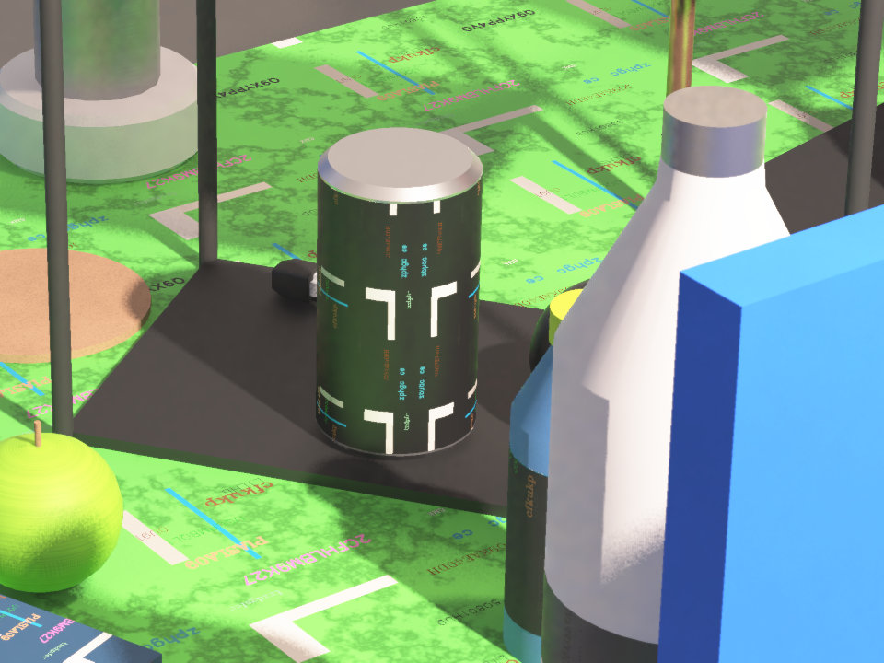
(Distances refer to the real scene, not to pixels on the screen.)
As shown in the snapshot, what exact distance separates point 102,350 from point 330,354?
5.67 inches

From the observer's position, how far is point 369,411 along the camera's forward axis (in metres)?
1.48

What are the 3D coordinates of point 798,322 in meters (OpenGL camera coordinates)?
(0.074, 0.002, -0.764)

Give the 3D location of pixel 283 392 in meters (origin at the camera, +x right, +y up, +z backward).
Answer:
(-0.067, -0.026, -1.545)

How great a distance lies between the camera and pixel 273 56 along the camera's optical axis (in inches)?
73.97

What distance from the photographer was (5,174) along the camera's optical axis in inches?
68.71

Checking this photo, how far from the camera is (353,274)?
145.8 centimetres

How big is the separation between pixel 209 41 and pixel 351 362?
20.1 cm

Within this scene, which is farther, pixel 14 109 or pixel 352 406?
pixel 14 109

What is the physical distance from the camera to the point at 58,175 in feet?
4.77

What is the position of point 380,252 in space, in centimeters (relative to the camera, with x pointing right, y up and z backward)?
(-2.4, 3.1, -144.9)

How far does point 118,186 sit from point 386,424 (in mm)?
303

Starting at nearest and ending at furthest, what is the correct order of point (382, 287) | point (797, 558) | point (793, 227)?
1. point (797, 558)
2. point (382, 287)
3. point (793, 227)

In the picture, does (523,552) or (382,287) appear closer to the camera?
(523,552)

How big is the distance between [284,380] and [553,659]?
0.45 metres

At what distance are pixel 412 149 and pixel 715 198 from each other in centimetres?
42.7

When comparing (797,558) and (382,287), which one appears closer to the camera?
(797,558)

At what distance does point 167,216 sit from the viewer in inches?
67.22

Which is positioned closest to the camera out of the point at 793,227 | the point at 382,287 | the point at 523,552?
the point at 523,552

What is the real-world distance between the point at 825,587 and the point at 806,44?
1.13 meters

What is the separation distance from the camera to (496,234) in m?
1.70

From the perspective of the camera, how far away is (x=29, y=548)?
1.38 meters

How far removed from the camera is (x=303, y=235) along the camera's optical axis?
1693mm
